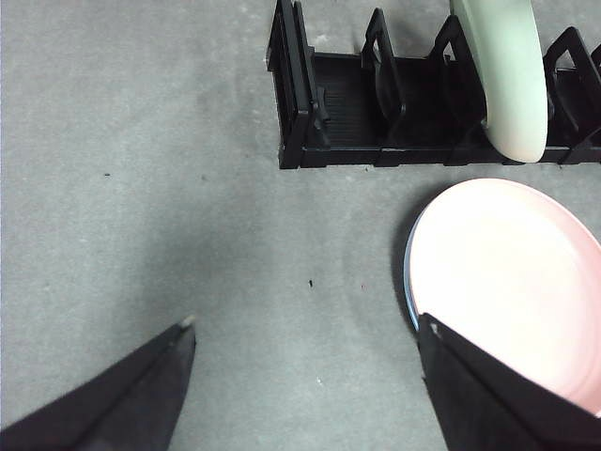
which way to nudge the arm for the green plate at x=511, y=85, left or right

right

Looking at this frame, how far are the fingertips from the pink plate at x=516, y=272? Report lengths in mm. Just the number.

311

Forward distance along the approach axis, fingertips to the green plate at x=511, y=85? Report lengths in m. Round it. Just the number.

0.19

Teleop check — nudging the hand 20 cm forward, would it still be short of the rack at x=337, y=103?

Yep

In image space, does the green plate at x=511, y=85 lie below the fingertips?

Nope

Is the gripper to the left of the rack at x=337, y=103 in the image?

Yep

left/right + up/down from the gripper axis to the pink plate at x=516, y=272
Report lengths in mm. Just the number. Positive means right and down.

(182, 99)

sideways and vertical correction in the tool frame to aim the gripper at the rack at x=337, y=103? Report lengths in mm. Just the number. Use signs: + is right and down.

(27, -38)

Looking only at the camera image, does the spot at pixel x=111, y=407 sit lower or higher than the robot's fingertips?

Lower

